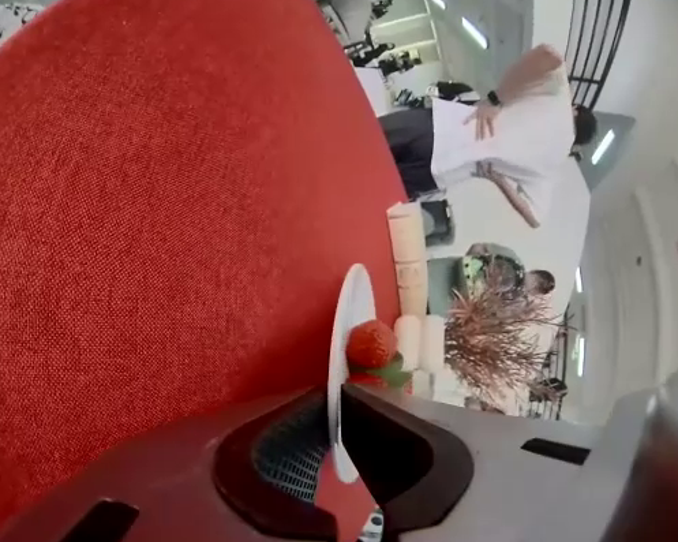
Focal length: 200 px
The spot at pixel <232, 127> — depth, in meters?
Approximately 0.068 m.
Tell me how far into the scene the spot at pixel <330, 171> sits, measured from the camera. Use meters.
Approximately 0.145 m.
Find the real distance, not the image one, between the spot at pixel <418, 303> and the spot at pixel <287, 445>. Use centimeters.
Approximately 31.4 cm.
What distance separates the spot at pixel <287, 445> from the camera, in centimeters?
Approximately 6.2 cm.
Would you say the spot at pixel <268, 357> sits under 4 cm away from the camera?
Nope.
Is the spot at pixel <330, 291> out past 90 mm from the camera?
Yep.
